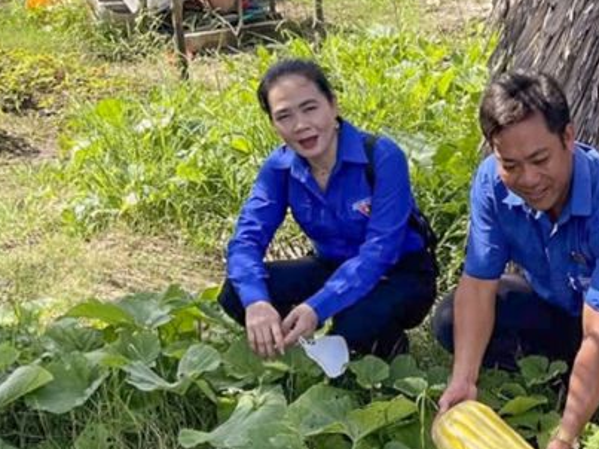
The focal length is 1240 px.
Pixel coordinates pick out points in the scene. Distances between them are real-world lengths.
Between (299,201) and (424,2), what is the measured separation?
7.49 m

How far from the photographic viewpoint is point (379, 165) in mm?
3600

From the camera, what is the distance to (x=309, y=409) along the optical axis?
3181 millimetres

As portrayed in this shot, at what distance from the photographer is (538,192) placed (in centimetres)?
307

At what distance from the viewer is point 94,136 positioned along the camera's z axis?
5.73 meters

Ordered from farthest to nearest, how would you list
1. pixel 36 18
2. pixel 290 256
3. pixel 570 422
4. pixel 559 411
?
pixel 36 18 → pixel 290 256 → pixel 559 411 → pixel 570 422

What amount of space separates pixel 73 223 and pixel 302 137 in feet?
6.60

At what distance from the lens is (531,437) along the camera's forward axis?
3.31 meters

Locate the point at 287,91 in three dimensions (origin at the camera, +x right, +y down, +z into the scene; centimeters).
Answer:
(-3, -37, 348)

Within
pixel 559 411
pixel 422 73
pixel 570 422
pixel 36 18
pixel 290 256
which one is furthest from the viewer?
pixel 36 18

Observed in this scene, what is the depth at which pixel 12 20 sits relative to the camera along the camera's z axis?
967 centimetres

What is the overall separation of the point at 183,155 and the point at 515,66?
1.69 metres

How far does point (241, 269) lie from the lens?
3.65 meters

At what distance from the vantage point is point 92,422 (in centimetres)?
340

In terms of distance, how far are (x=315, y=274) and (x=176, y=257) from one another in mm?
1228

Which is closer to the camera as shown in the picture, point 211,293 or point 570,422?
point 570,422

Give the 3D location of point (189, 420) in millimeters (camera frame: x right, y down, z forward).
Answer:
(-304, 546, 3487)

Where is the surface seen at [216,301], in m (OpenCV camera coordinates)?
(-0.26, 0.24, 3.88)

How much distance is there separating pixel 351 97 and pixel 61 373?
2.44 metres

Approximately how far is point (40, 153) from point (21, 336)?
330 centimetres

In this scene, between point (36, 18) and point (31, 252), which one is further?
point (36, 18)

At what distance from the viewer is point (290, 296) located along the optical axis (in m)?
3.84

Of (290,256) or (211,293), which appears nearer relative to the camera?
(211,293)
